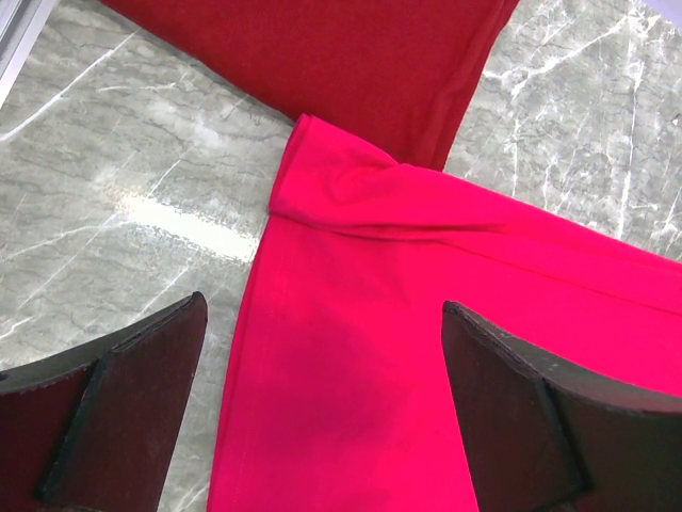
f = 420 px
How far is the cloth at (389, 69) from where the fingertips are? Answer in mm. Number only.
209
